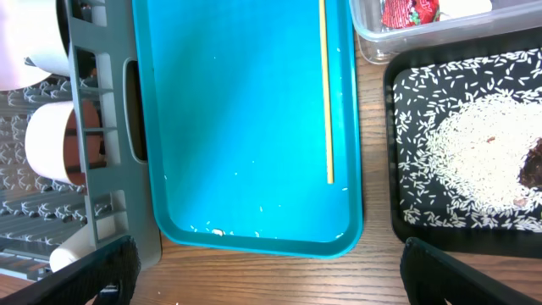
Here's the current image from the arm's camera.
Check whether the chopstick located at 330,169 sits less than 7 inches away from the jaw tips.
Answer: No.
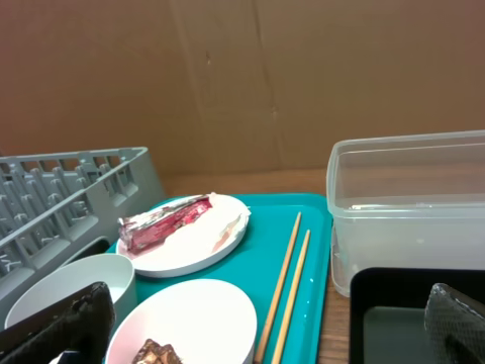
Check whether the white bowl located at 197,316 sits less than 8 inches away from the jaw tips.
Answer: No.
